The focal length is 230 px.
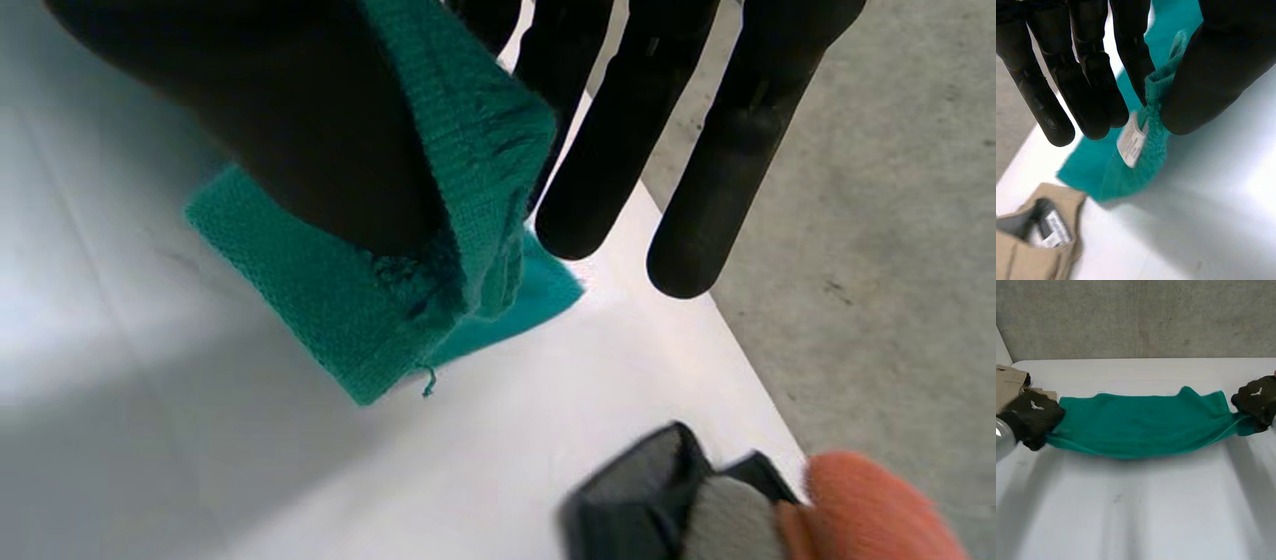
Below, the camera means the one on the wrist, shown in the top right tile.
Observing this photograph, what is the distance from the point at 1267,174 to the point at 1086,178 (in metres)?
0.254

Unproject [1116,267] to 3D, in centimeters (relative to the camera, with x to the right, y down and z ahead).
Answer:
(-2.2, 14.5, 25.6)

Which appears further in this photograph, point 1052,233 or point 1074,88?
point 1052,233

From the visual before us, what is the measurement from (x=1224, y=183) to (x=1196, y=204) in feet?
0.118

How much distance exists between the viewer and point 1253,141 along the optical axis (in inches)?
9.65

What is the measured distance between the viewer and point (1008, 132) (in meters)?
0.620

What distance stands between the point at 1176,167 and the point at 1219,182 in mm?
55

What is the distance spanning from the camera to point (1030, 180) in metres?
0.513

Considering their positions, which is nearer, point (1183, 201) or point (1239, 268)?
point (1239, 268)

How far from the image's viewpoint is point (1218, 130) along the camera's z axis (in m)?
0.274

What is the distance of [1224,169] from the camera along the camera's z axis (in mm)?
245

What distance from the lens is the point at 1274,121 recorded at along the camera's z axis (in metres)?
0.245

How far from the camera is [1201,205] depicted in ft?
0.780

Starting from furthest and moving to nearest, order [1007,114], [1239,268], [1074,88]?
[1007,114] > [1239,268] > [1074,88]

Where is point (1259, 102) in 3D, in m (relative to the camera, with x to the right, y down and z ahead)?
(0.138, -0.042, 0.264)

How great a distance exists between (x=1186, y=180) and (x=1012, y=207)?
0.426 meters

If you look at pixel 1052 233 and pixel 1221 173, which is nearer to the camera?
pixel 1221 173

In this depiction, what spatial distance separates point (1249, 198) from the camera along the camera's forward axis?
218mm

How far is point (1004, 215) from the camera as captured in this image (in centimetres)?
29.5

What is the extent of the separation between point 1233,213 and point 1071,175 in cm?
26.9

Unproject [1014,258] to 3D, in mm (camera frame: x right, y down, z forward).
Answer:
(-144, 141, 260)

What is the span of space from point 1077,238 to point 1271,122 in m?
0.273

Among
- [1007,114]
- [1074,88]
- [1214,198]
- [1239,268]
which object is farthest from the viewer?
[1007,114]
